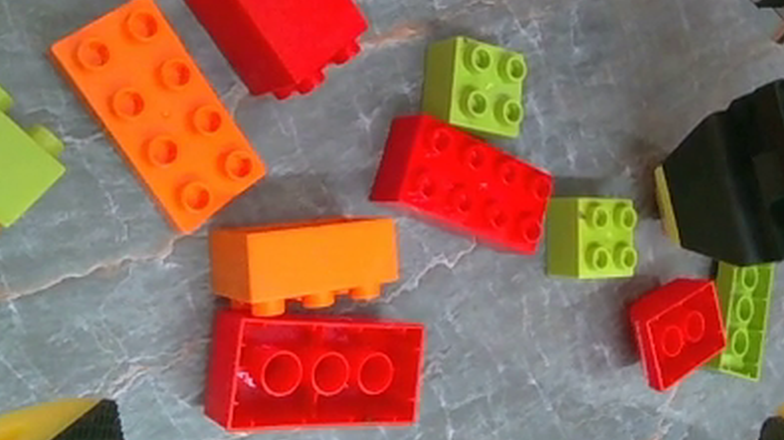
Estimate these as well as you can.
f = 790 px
Is a rightward move in the image the correct choice for getting from the upturned red brick located at 315,369 to the long orange brick located at 158,110?
No
For the long orange brick located at 158,110 to be deleted by the crop, which half of the frame should be trimmed off, left or right?
Left
If a scanner read this picture from top to bottom, which of the upturned red brick located at 315,369 or the red cube located at 277,8 would get scanned last?
The upturned red brick
